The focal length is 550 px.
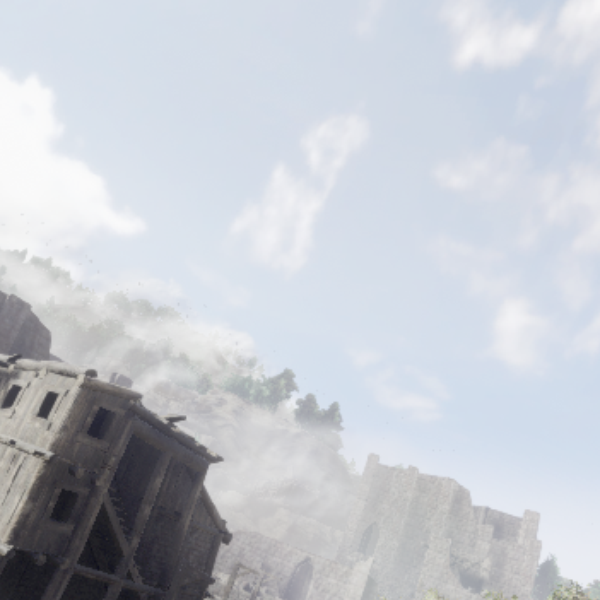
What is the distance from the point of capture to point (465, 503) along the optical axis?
206 ft

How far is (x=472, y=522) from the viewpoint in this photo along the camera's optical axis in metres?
61.6

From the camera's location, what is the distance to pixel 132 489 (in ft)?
66.7

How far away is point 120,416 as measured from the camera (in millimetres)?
17675

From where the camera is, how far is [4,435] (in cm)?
1687

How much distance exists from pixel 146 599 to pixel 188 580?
231cm

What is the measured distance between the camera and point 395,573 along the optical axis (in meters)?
59.8

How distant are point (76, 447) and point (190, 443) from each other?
15.6 ft

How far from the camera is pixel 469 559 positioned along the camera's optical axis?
56.1 metres

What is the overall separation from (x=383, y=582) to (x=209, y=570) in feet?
129

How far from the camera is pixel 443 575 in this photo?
167ft

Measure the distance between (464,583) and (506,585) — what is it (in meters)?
6.17

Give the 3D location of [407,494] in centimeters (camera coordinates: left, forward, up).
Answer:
(-1275, 6399, -2371)

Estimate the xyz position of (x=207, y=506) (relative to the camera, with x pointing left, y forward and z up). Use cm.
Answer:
(431, 2393, -972)

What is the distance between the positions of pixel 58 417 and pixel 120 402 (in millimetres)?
2180

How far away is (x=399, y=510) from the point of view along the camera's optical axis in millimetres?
63211

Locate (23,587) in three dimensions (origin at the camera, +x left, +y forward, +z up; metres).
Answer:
(9.33, 16.30, -9.69)
